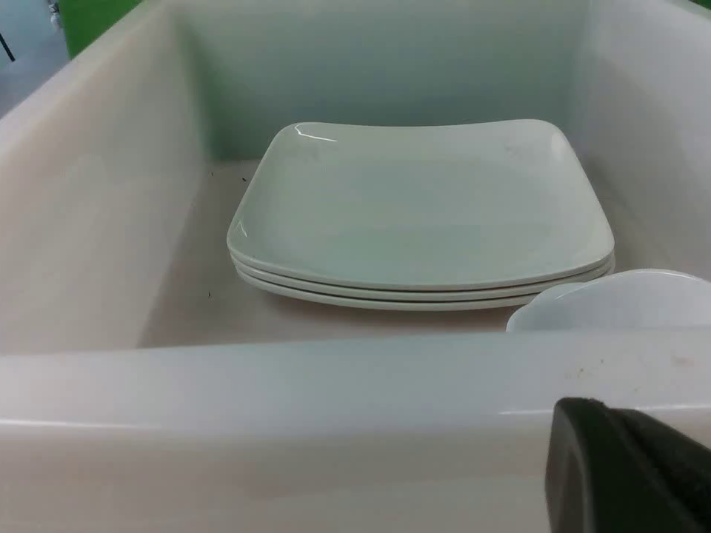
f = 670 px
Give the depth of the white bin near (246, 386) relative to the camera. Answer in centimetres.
~14.8cm.

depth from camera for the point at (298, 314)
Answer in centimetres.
~40.6cm.

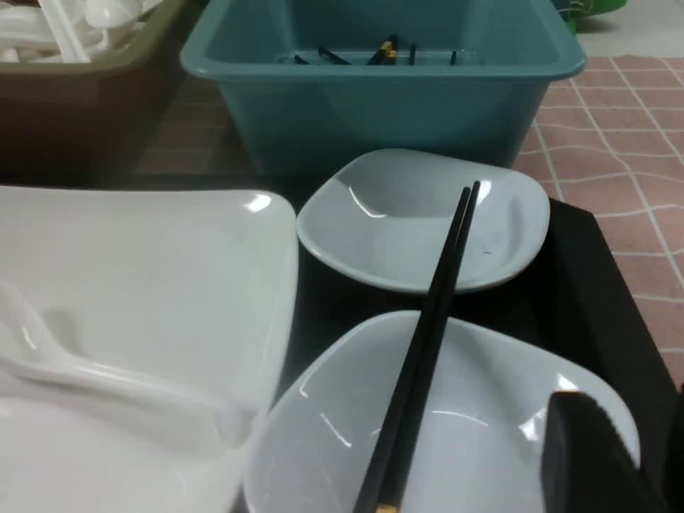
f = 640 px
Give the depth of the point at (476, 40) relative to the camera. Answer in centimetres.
~59.1cm.

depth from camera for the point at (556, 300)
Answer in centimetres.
~31.8cm.

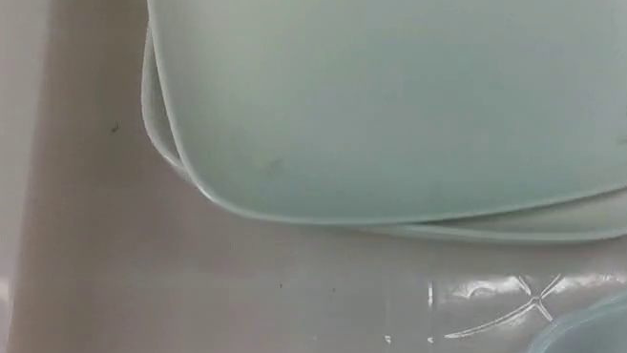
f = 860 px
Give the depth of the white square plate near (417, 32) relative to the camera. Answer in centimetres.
~40.1cm.

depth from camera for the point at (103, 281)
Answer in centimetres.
~37.5cm.

